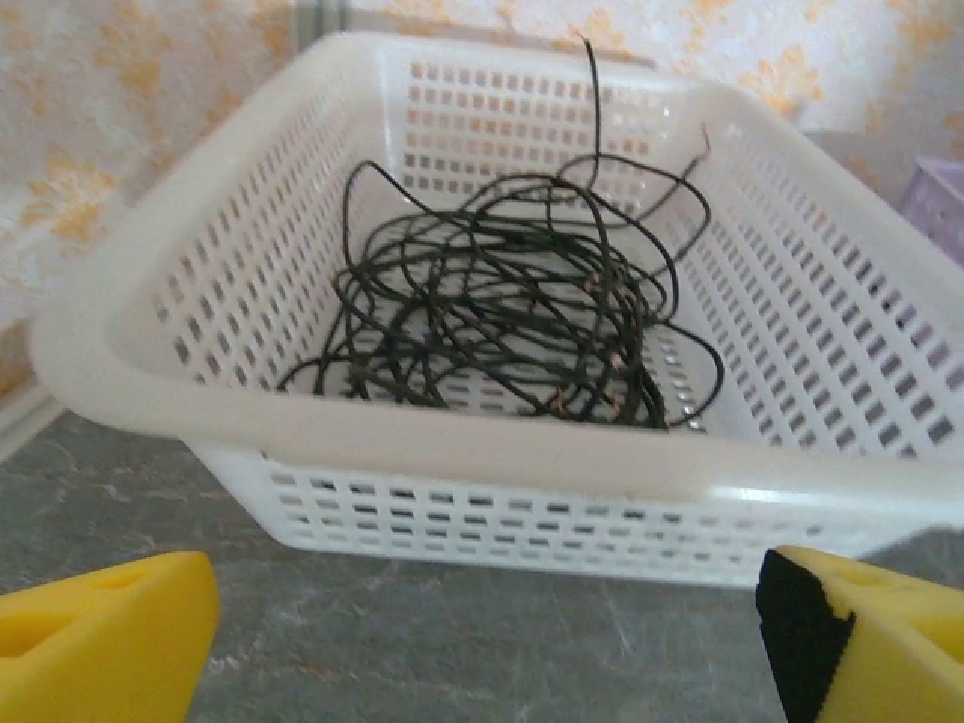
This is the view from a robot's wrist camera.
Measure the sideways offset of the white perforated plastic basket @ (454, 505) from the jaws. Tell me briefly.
About 0.7 centimeters left.

